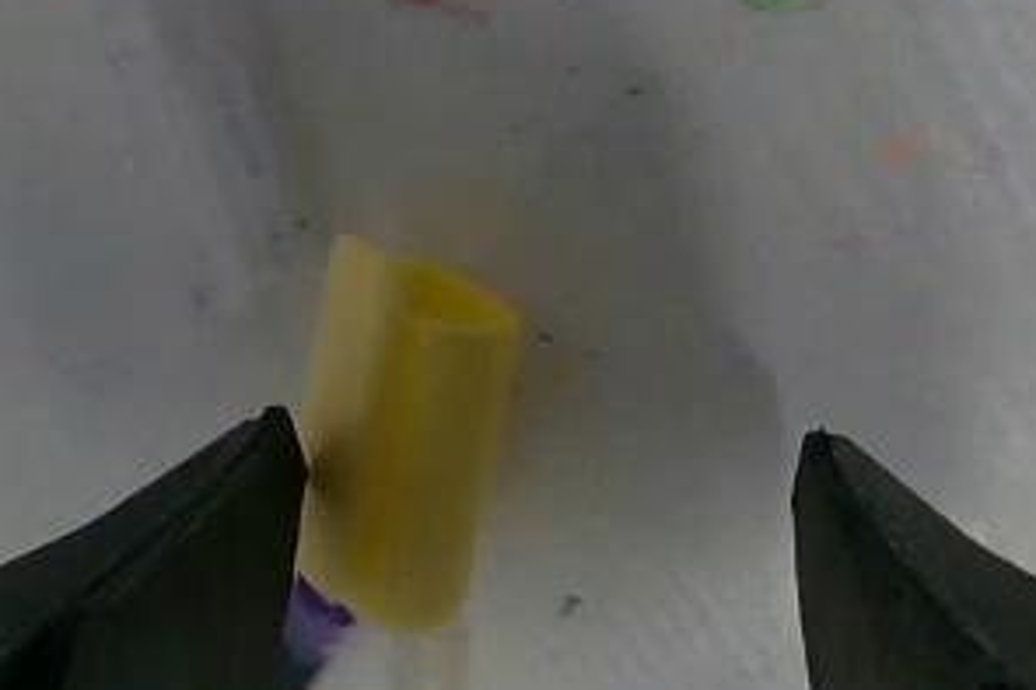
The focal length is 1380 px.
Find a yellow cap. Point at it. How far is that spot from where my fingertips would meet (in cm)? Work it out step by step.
Where the fingertips would meet: pixel (549, 462), depth ≈ 14.9 cm
Yellow cap: pixel (411, 376), depth ≈ 14.7 cm
Ahead = object depth - fingertip depth = 14.7 - 14.9 = -0.2 cm
Right of the fingertips ≈ -1.5 cm
Down from the fingertips ≈ -0.9 cm
Straight-line distance = √(ahead² + right² + down²) = √((-0.2)² + (-1.5)² + (-0.9)²) = 1.8 cm
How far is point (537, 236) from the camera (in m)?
0.16
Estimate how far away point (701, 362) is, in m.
0.16
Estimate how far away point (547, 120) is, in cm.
15.7
